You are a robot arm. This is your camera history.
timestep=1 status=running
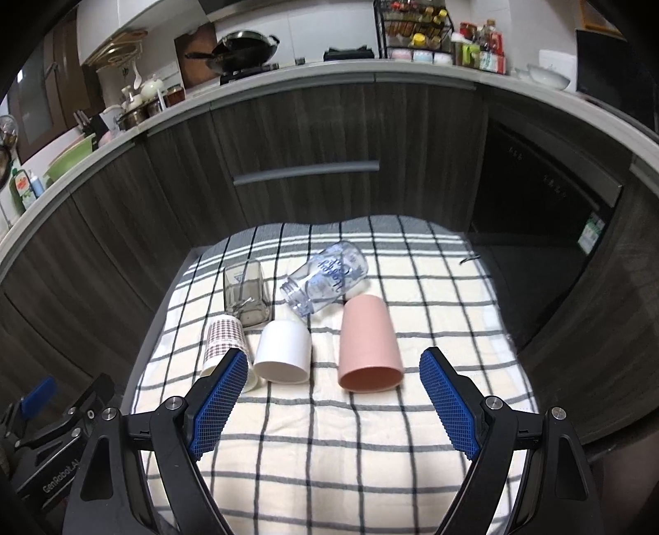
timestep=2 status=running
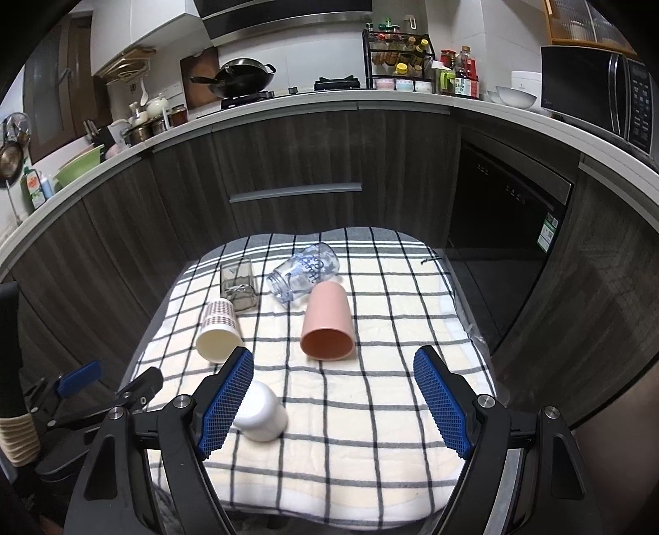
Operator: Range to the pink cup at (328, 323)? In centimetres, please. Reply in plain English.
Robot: I'd estimate 32 cm.
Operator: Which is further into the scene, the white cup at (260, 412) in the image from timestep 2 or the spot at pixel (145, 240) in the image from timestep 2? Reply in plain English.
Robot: That would be the spot at pixel (145, 240) in the image from timestep 2.
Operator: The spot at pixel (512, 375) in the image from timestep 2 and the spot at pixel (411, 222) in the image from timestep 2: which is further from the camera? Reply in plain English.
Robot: Probably the spot at pixel (411, 222) in the image from timestep 2.
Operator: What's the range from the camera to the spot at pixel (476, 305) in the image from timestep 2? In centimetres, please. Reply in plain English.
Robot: About 84 cm from the camera.
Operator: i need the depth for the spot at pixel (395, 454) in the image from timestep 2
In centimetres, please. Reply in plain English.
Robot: Depth: 25 cm.
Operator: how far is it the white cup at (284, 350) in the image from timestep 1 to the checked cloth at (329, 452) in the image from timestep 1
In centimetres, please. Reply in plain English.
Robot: Approximately 13 cm.
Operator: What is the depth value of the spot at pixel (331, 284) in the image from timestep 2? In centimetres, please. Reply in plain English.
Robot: Around 39 cm.
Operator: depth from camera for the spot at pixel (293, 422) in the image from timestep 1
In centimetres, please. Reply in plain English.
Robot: I'd say 27 cm.
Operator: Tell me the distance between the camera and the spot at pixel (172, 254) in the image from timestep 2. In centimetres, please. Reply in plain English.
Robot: Its depth is about 115 cm.
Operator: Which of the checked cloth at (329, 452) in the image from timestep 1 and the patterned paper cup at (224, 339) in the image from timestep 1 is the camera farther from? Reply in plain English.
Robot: The patterned paper cup lies farther out.
